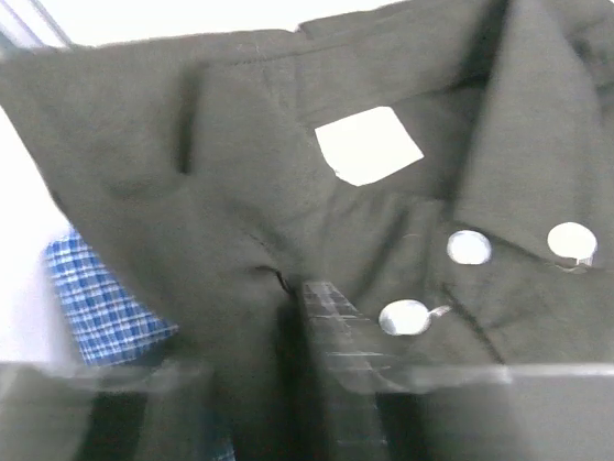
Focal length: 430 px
**In the picture, would the black cloth seen at <174, 146> be moved right or left to get to the small pale button seen at <570, 240>?**
right

**Horizontally, relative to the black cloth seen at <174, 146>, is the white button seen at <468, 245> left or right in the picture?**
right

**To be placed on the white button seen at <468, 245>, does the black cloth seen at <174, 146> have to go down or up in the frame?**
down

**Is the width of the white button seen at <468, 245> greater than 3 centimeters? (yes/no)**
no

**Is the small pale button seen at <570, 240> narrow enough to fit in a gripper that opens to 3 centimeters? (yes/no)**
yes

**The black cloth seen at <174, 146> is the goal: which vertical direction on screen gets the small pale button seen at <570, 240> there?**
up

